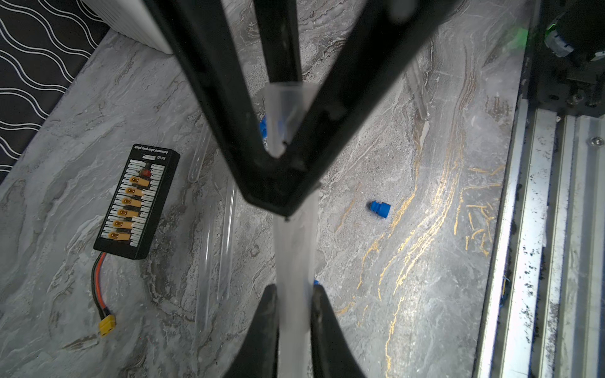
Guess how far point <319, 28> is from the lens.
34.6 centimetres.
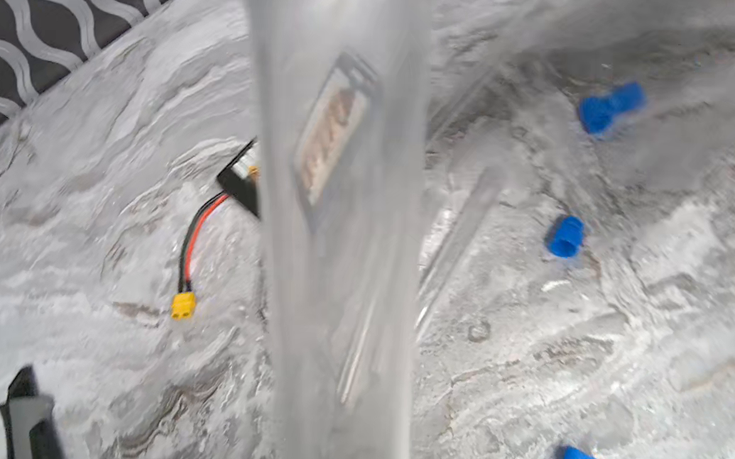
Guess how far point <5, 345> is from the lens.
35.2 centimetres.
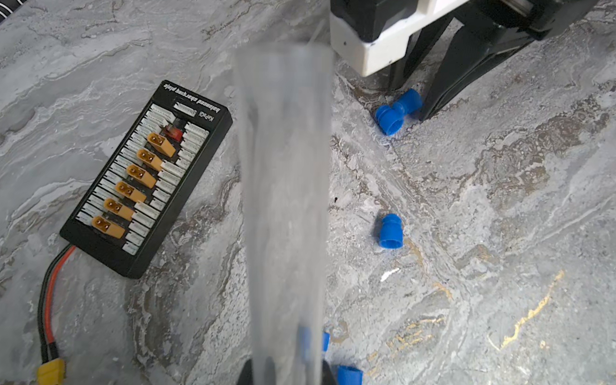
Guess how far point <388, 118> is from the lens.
25.1 centimetres.
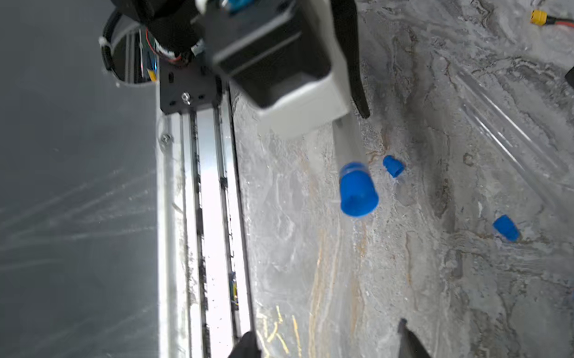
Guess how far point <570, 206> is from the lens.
27.1 centimetres.
